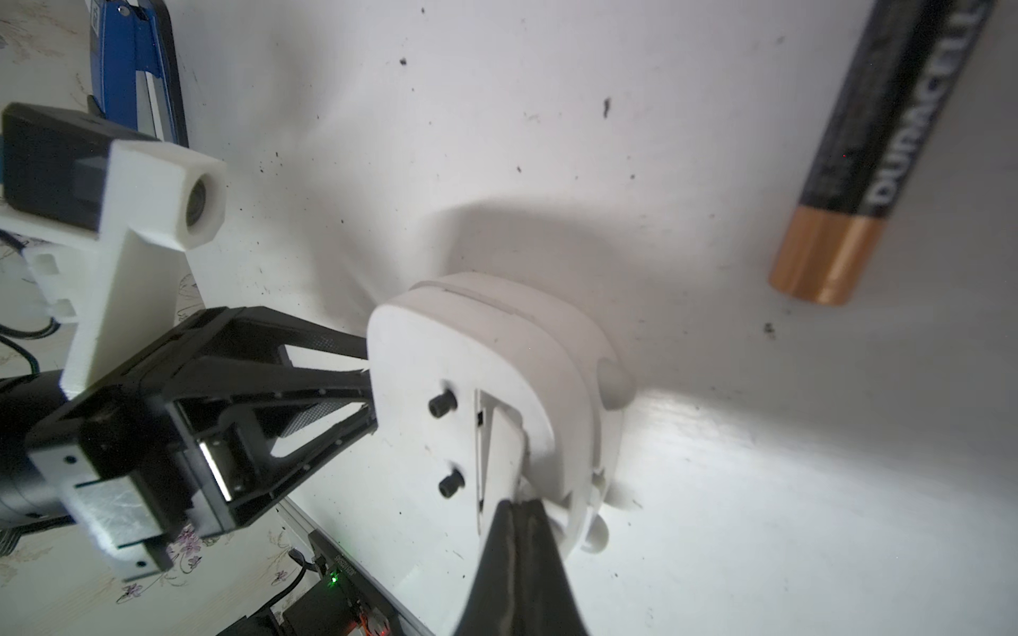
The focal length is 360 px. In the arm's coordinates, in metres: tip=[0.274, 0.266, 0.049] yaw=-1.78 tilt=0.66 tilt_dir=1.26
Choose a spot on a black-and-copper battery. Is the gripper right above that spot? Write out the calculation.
Black-and-copper battery: pixel (920, 36)
Going straight down, the gripper lands at: (592, 426)
Offset right in the picture: about 0.050 m
Offset up in the picture: about 0.098 m
Picture right, in the arm's axes = (cos(yaw), sin(yaw)) = (cos(-1.78), sin(-1.78)) = (-0.208, -0.978)
Picture up, in the arm's axes = (-sin(yaw), cos(yaw)) = (0.978, -0.208)
Move = offset right * picture right + offset up * picture up = 0.050 * (-0.208, -0.978) + 0.098 * (0.978, -0.208) = (0.085, -0.069) m
Target = tip + move = (0.274, 0.266) + (0.085, -0.069) = (0.359, 0.197) m
Length of the move = sqrt(0.085^2 + (-0.069)^2) = 0.109 m
Lined up (within 0.02 m)? 0.109 >= 0.02, so no
